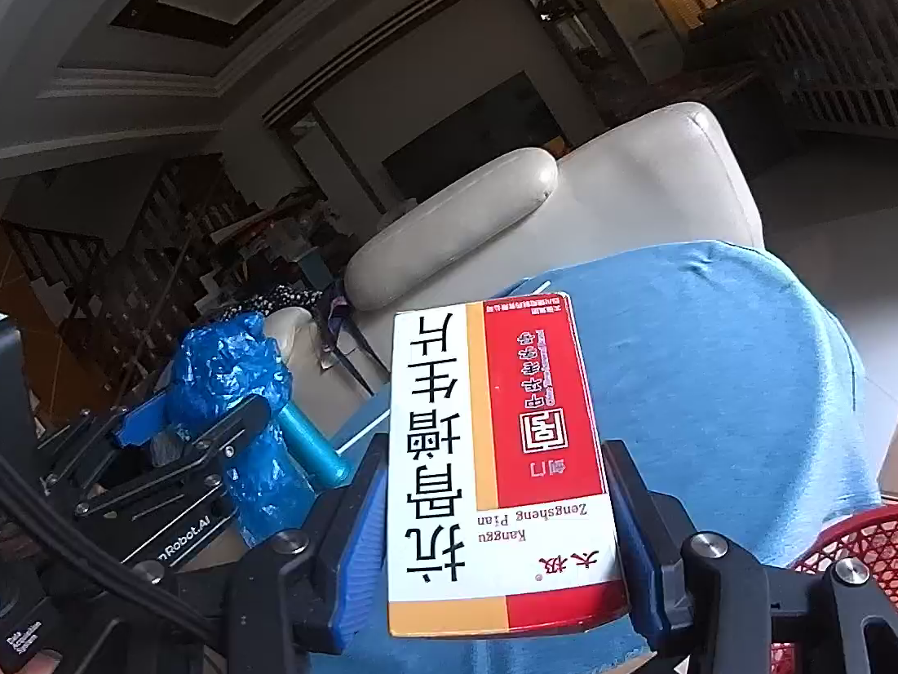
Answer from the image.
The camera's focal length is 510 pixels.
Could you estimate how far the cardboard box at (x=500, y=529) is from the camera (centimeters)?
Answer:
9.2
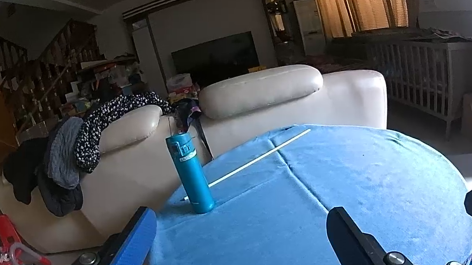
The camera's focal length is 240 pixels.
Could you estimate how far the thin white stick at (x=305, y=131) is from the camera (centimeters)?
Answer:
98.8
